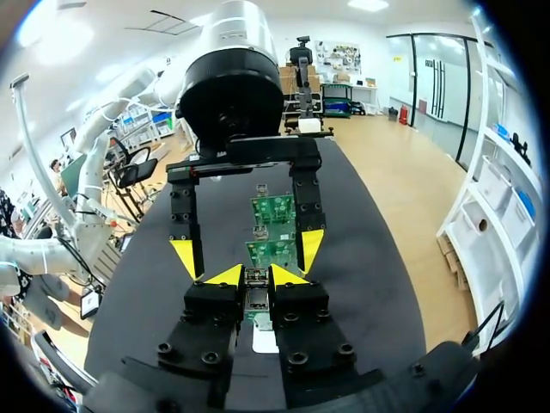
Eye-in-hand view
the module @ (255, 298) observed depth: 11.2 centimetres
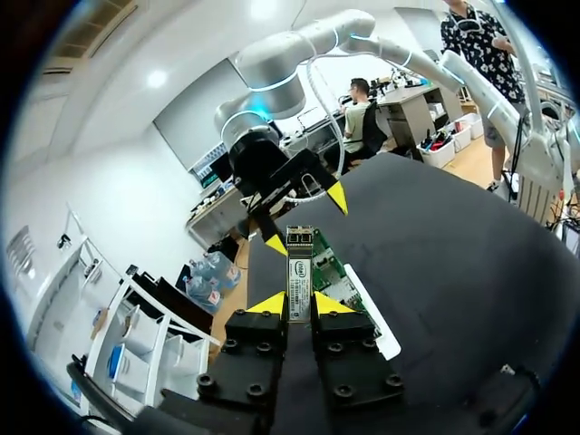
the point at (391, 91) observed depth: 208.1 centimetres
